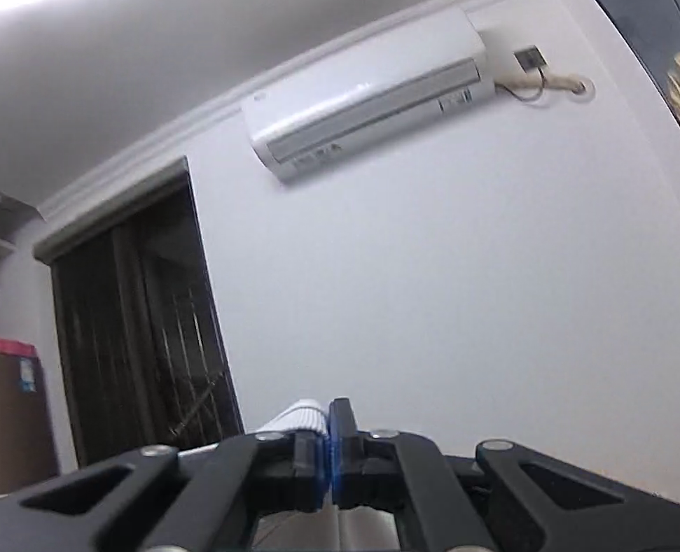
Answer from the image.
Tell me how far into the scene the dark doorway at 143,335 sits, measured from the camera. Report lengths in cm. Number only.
201
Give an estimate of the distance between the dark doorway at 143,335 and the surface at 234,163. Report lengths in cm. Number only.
79
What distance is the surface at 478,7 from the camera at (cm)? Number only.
169
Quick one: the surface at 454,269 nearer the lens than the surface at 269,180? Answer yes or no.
Yes
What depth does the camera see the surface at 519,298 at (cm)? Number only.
145
